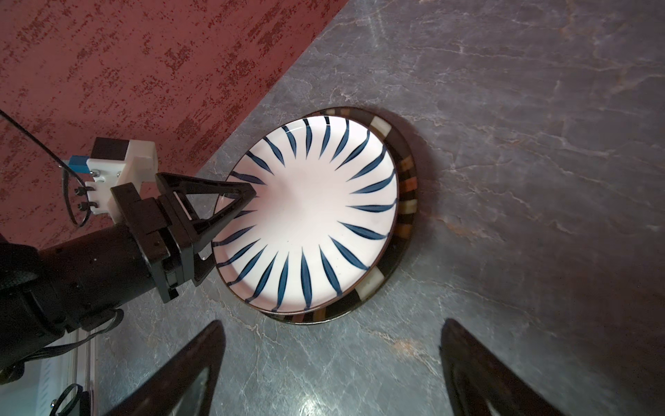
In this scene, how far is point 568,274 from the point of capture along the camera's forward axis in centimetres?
15.9

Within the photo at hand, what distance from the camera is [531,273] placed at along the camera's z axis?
0.550 feet

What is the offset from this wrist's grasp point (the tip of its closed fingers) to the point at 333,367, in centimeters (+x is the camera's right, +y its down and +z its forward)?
(0.5, 8.3, 10.6)

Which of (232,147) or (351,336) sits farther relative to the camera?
(232,147)

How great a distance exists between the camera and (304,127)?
27.9 cm

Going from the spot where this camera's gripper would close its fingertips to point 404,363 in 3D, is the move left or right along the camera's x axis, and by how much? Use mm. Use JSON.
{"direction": "right", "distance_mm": 59}

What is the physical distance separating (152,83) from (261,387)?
414mm

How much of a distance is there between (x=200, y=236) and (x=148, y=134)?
319mm

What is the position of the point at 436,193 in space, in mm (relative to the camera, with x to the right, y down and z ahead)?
(101, -8, 218)

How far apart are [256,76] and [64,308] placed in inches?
16.11

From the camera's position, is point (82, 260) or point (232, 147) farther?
point (232, 147)

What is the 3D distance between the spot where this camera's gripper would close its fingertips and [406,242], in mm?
116

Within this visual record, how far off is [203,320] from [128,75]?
338mm

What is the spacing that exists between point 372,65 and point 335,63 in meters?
0.066

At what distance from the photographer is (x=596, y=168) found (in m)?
0.174

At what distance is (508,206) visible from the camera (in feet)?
0.621

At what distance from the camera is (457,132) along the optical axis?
231mm

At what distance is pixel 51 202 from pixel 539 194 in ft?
2.043

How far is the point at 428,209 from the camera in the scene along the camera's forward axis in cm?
21.6

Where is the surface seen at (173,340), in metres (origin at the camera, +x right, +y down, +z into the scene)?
(-0.194, 0.161, 0.291)

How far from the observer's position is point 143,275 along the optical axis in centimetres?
17.5

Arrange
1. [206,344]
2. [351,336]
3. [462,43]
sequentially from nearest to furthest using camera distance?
[206,344] → [351,336] → [462,43]

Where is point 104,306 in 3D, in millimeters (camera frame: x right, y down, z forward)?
(-157, 69, 163)

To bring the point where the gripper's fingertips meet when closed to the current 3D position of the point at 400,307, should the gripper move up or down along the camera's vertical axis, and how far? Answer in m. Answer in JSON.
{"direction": "down", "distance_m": 0.032}

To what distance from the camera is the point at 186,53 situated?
1.183 ft

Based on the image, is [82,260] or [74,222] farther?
[74,222]

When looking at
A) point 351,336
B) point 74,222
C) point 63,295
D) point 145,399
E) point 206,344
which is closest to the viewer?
point 145,399
